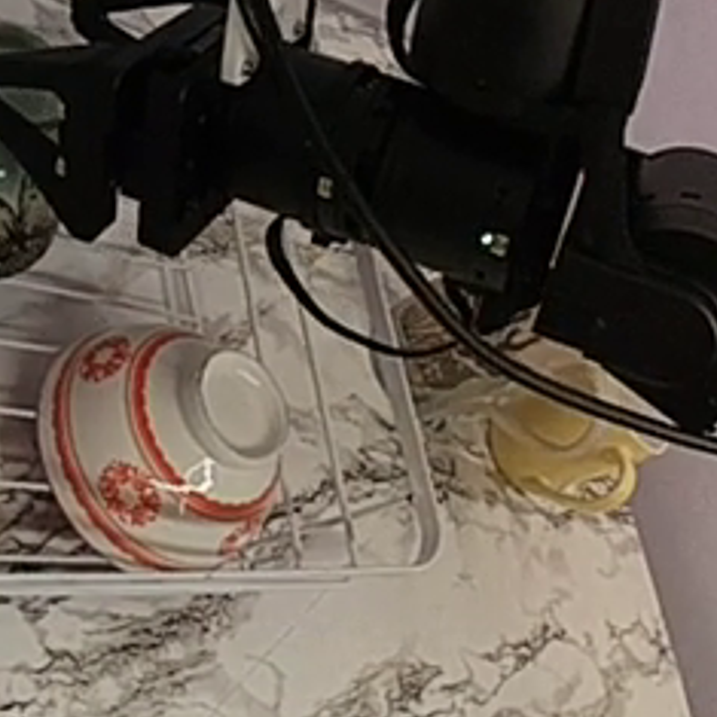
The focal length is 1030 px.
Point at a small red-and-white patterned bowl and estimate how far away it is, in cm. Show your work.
Pixel: (163, 422)
Edge pixels: (161, 327), (161, 569)
Size in the image = 569 − 327 = 242 px
True size ≈ 9.5 cm
Depth = focal length × true size ÷ size in the image = 1030 × 9.5 ÷ 242 = 40.4 cm
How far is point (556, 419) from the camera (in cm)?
59.5
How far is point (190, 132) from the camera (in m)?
0.319
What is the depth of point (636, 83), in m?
0.280
